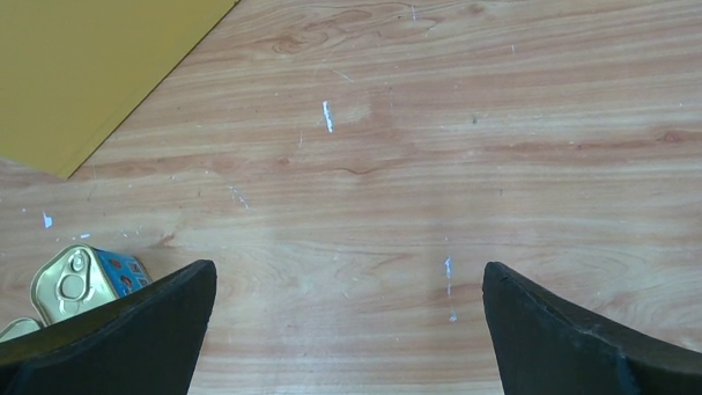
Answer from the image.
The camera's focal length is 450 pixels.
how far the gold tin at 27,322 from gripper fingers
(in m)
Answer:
0.272
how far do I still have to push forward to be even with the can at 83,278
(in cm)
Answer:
7.8
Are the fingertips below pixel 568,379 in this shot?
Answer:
no
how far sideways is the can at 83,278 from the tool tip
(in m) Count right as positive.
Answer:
-0.182
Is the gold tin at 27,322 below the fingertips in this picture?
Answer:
yes
